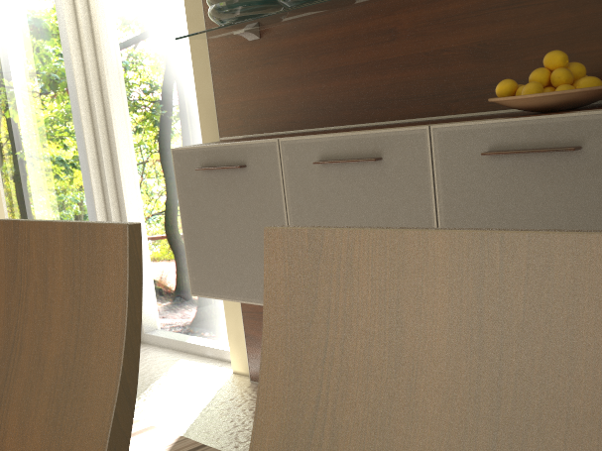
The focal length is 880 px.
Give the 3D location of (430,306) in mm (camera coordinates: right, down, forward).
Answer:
(96, 61, 657)

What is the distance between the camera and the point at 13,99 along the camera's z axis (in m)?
4.27

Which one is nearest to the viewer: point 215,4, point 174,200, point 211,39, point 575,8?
point 575,8

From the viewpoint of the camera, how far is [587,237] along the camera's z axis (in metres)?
0.57

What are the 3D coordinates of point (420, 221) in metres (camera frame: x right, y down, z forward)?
(0.33, -0.01, 2.46)

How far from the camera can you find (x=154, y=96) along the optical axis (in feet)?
13.8

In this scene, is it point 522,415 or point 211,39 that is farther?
point 211,39

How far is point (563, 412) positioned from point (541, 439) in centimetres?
2

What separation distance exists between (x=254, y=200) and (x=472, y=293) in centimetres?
236

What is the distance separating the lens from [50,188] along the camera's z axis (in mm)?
4400

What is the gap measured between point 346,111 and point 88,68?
1908mm

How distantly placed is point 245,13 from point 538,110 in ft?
3.80

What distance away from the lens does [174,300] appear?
4.39 metres

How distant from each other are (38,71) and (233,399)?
6.47ft

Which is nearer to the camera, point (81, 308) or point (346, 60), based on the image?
point (81, 308)

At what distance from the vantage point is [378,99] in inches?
116

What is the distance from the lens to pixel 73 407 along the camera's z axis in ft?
3.30

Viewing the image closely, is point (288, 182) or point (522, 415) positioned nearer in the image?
point (522, 415)

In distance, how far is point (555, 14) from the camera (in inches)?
96.2

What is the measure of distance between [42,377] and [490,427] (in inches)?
25.8

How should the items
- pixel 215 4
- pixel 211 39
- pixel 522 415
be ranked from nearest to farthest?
pixel 522 415 < pixel 215 4 < pixel 211 39

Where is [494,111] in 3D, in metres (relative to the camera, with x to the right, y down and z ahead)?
(0.56, -0.33, 2.63)

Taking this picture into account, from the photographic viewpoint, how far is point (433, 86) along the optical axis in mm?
2780
